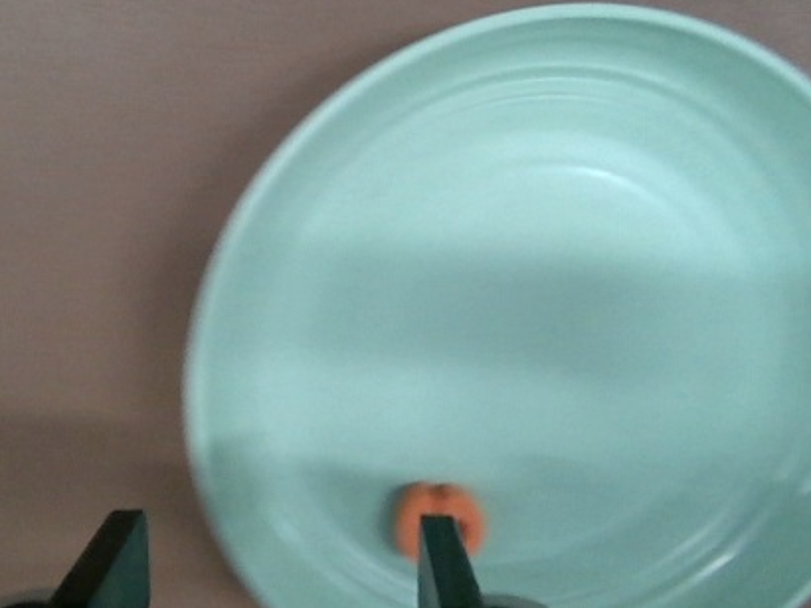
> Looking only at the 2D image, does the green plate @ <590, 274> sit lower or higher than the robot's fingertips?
higher
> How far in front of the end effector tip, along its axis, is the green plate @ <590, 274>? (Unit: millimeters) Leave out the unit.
60
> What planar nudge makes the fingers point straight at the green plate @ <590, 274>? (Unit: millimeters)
84 to the right and 53 up
